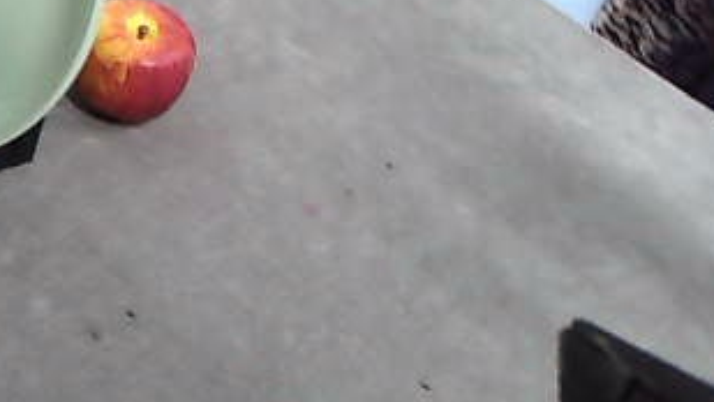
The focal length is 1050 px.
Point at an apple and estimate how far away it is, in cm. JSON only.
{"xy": [142, 56], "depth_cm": 61.5}
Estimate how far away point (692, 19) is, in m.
1.608
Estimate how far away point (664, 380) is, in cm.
11.3
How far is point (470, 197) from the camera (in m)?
0.715
